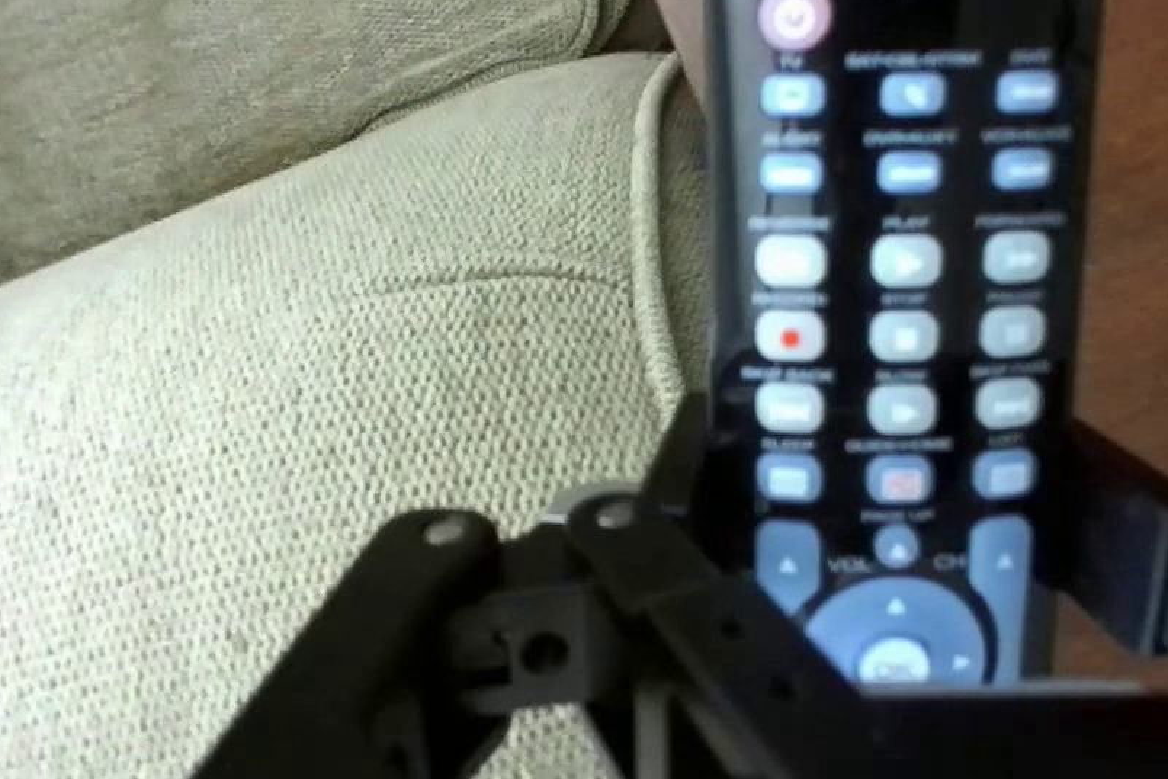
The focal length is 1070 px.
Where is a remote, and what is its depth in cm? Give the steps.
Position in the image: (905, 247)
Edges: (715, 282), (1078, 282)
Span in the image = 1078 − 715 = 363 px
Physical span ≈ 4.6 cm
Distance = focal length × physical span / span in the image = 1070 × 4.6 / 363 = 13.6 cm
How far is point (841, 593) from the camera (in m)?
0.146
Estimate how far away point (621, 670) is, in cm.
11.7
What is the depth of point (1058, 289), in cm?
13.6
